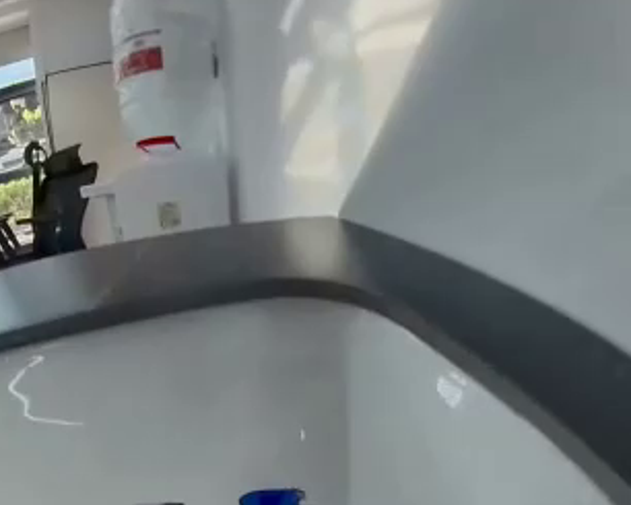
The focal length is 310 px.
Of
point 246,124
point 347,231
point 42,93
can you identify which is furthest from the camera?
point 42,93

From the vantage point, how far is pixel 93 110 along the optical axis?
7.337ft

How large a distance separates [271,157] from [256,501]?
55.4 centimetres

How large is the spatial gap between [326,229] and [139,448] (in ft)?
0.893

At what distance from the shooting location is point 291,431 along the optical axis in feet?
0.554

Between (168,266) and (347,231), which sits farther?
(347,231)

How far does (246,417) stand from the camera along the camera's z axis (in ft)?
0.537

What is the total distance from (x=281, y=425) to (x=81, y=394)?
0.406 feet

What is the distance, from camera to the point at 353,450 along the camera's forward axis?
166mm

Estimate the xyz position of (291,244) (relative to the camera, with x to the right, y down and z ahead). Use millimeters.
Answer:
(-21, -8, 284)

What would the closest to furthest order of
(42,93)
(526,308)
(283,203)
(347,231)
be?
(526,308) < (347,231) < (283,203) < (42,93)

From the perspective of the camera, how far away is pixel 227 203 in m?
0.801

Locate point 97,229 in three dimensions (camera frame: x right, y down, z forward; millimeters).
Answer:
(-1139, -190, 1455)

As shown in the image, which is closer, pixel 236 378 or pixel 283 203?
pixel 236 378

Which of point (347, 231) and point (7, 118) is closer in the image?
point (347, 231)

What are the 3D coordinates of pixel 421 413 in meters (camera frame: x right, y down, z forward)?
(0.056, 0.075, 0.139)

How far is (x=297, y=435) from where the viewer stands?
0.554ft

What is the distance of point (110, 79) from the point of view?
2.278m

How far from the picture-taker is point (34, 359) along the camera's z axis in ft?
0.404

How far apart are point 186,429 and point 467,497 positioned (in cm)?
15.2

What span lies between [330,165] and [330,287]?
254 millimetres

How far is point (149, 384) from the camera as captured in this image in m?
0.148

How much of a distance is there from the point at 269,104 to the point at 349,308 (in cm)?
48.4
